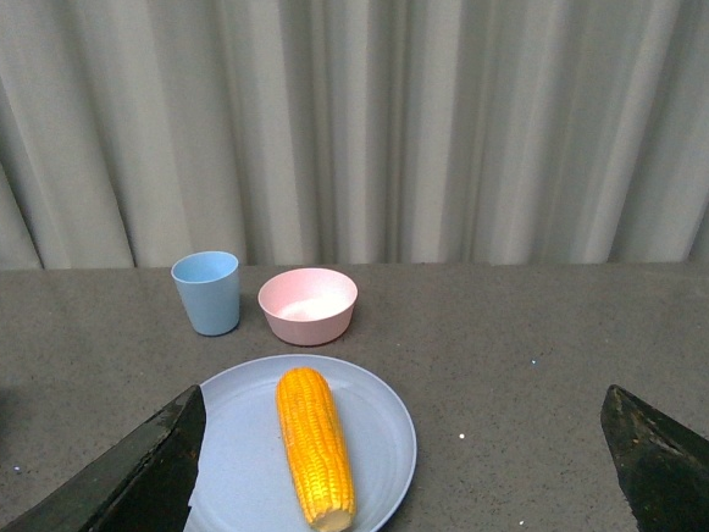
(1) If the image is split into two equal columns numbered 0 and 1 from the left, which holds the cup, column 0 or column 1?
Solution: Column 0.
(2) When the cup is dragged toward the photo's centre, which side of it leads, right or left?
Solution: Right.
